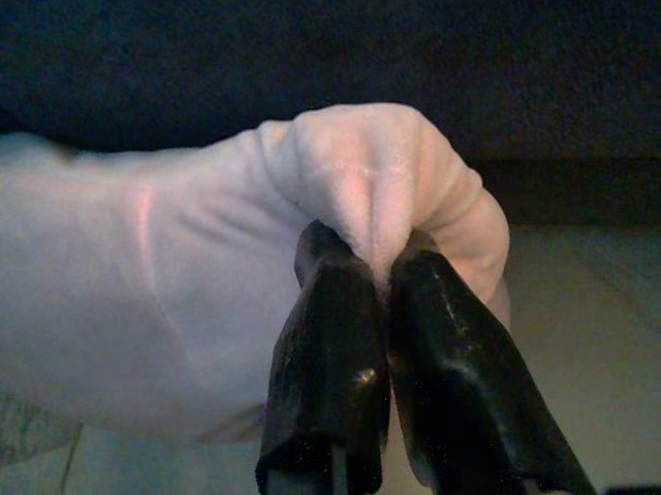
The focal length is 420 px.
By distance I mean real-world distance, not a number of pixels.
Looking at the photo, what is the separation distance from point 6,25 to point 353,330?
196 mm

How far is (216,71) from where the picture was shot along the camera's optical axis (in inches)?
6.58

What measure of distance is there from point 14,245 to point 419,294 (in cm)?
16.1

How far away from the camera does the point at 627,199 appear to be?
263 mm

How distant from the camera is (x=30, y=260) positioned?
154mm

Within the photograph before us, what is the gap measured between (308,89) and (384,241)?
111mm

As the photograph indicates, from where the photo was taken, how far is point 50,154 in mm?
196

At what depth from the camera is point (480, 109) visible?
6.80 inches

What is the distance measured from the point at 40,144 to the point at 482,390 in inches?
9.12

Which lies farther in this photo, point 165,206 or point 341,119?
point 165,206

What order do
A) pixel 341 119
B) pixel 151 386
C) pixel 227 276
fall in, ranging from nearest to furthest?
pixel 341 119 < pixel 227 276 < pixel 151 386

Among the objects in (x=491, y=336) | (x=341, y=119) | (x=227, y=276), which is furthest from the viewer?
(x=227, y=276)

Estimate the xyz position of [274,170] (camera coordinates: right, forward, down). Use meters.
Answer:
(-0.015, 0.112, -0.020)

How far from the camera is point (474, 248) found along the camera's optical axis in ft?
0.399

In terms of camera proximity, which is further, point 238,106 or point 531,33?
point 238,106

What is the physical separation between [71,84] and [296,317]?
18.3 cm

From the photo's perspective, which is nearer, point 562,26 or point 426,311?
point 426,311

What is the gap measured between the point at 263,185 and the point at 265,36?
0.225 ft

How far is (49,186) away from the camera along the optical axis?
16.7cm

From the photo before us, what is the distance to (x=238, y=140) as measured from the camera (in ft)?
0.452

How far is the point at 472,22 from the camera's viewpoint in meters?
0.139

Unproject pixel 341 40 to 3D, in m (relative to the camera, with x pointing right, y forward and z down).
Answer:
(0.005, 0.148, -0.073)

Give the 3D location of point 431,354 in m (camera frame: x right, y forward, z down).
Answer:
(0.015, 0.061, 0.016)
